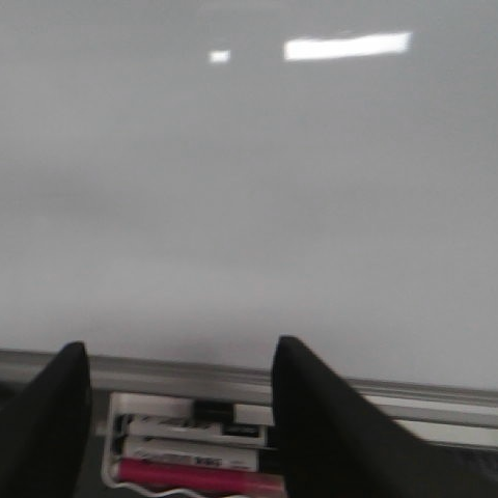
Prompt: Toward which side of the picture must the marker @ (x=225, y=481) be pushed to come into line with the gripper?
Response: Left.

Prompt: With the camera as the reference point, is the whiteboard @ (x=174, y=181) closer or farther than the marker @ (x=225, y=481)?
Response: Closer.

Prompt: To get the whiteboard @ (x=174, y=181) to the horizontal middle of the wrist-camera image, which way does it need to be moved sideways?
Response: Right.

